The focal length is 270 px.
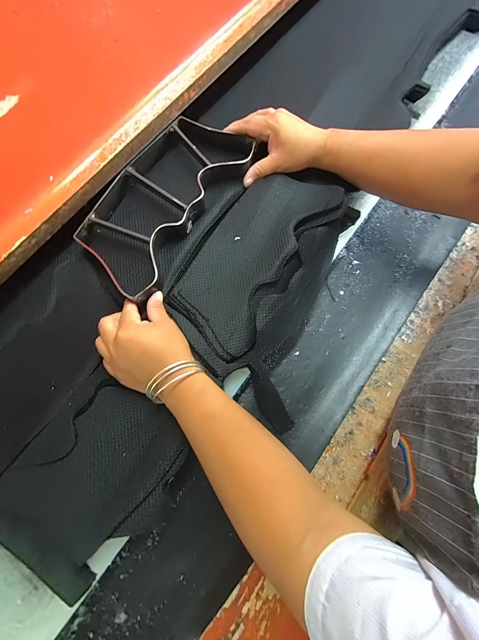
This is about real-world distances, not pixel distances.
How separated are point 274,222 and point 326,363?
217mm

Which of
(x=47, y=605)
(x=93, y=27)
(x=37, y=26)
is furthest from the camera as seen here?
(x=47, y=605)

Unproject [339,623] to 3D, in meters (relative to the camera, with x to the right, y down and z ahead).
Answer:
(0.067, 0.203, 0.178)

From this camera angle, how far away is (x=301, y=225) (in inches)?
14.48

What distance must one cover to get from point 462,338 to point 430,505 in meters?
0.132

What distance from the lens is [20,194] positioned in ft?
0.948

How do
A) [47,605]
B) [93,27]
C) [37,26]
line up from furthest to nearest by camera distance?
[47,605] > [93,27] > [37,26]

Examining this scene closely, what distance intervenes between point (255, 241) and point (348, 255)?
0.577ft

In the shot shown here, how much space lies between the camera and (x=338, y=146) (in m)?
0.356

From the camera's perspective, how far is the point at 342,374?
1.267 feet

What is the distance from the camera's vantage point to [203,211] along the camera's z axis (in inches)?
15.14

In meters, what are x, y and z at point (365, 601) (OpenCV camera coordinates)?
(0.082, 0.184, 0.173)

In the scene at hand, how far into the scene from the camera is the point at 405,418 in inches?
9.50

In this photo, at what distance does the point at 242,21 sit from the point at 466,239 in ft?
1.590

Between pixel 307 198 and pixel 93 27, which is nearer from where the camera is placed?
pixel 93 27

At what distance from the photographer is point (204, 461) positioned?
0.879 feet

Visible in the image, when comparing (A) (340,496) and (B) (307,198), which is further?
(B) (307,198)

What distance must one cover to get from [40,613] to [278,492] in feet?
0.984

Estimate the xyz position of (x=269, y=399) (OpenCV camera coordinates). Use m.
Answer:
(0.043, 0.114, 0.383)

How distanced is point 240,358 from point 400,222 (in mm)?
374

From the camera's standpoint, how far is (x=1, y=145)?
25.7 centimetres

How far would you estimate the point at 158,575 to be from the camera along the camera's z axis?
1.058 feet
